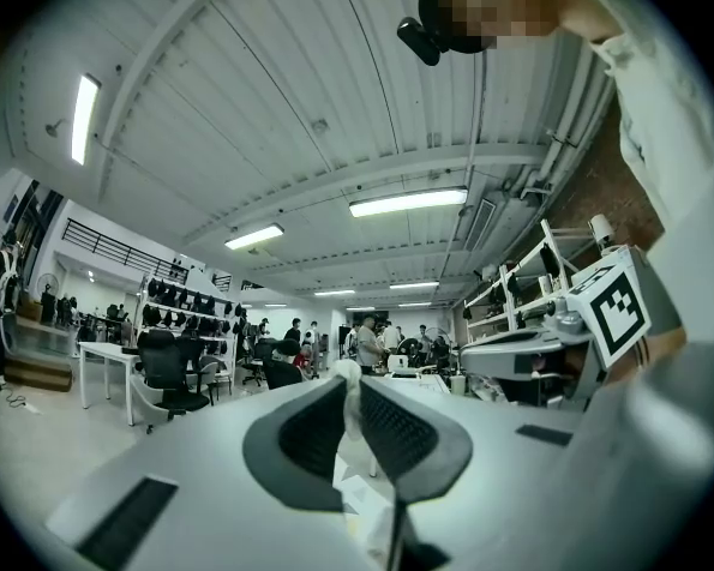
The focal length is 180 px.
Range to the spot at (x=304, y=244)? 326.1 cm
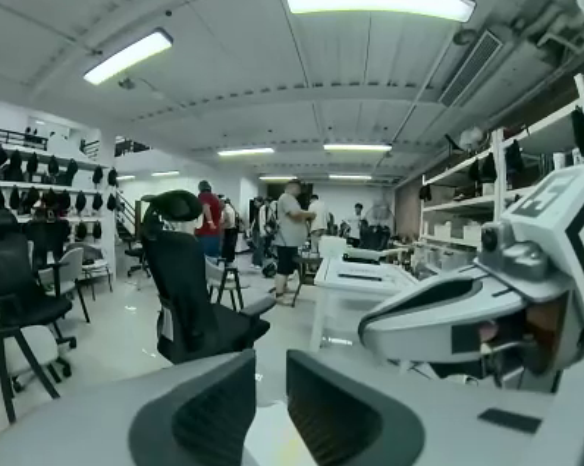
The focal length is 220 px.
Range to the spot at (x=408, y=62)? 195.8 cm
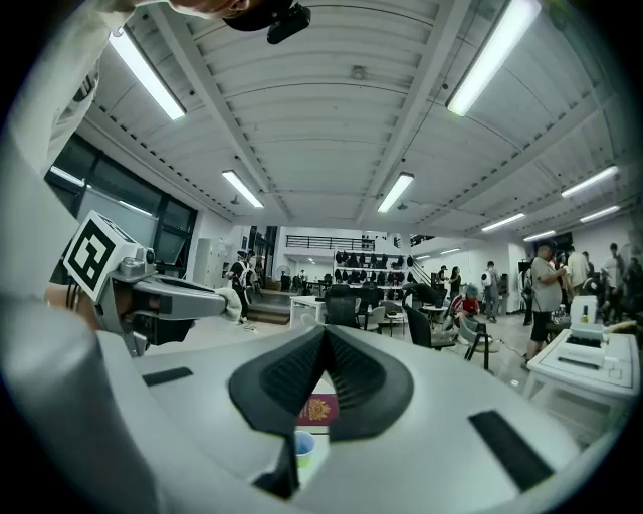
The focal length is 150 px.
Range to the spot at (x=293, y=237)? 440.2 cm
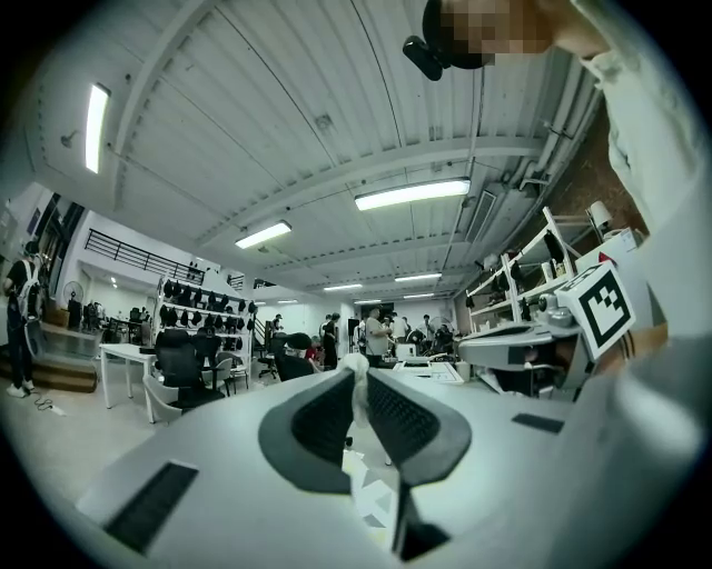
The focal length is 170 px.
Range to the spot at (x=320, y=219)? 252.2 cm
